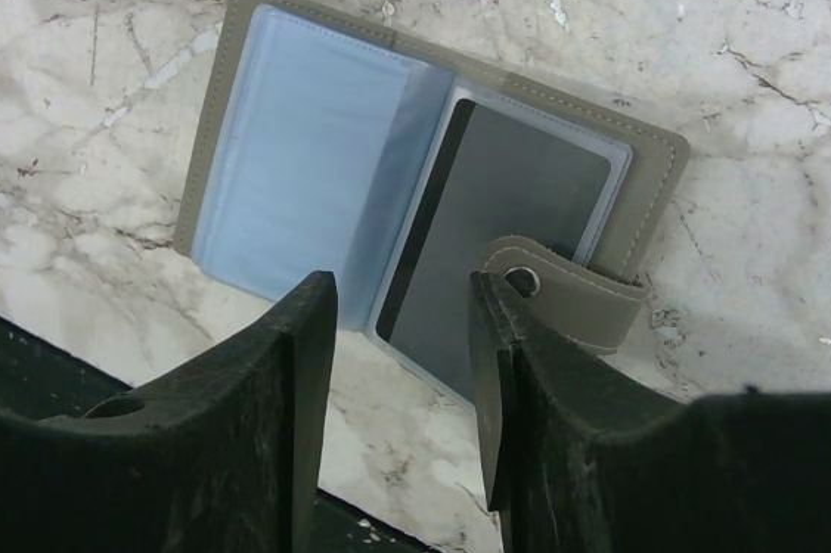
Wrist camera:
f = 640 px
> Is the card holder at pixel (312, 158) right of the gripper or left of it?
With respect to the fingers, the card holder at pixel (312, 158) is located on the left.
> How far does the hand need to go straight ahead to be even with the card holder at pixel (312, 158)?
The gripper's remaining advance to be level with the card holder at pixel (312, 158) is 7 cm.
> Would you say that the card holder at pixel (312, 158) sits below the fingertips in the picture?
No.
